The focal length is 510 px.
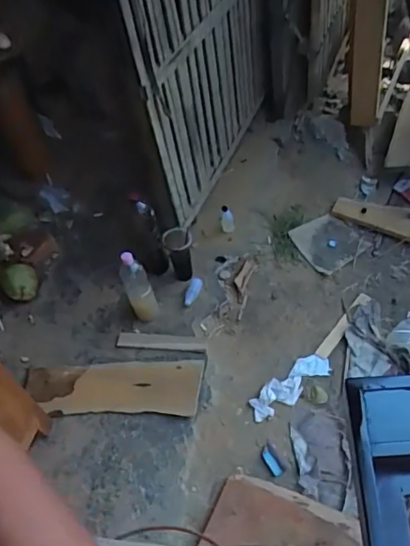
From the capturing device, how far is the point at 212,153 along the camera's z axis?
1875mm

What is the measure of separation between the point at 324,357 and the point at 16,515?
133.9cm

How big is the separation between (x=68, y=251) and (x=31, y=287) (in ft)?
0.626

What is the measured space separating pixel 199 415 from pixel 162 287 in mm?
447

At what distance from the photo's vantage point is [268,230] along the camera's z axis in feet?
6.037

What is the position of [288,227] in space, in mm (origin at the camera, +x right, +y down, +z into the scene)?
(305, -157, 1860)

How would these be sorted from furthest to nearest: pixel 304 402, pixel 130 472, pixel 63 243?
pixel 63 243
pixel 304 402
pixel 130 472

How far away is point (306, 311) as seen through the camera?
66.33 inches

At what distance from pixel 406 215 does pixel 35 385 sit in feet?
4.546

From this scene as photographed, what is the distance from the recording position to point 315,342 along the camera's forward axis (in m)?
1.619

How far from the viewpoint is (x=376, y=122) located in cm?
206.7

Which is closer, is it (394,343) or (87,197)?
(394,343)

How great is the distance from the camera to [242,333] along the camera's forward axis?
5.341 feet

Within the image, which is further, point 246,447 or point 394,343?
point 394,343

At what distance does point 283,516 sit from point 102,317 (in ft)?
2.789

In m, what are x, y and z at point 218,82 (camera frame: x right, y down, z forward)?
(0.057, -0.625, 1.839)

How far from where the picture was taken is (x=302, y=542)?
3.891ft

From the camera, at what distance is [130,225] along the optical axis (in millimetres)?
1863

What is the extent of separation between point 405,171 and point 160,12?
3.326 feet

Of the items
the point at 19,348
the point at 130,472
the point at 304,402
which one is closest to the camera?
the point at 130,472

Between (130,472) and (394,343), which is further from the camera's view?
(394,343)

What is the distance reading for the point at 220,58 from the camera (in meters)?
1.813

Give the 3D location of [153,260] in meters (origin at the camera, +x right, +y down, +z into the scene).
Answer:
(-0.168, -0.034, 1.819)
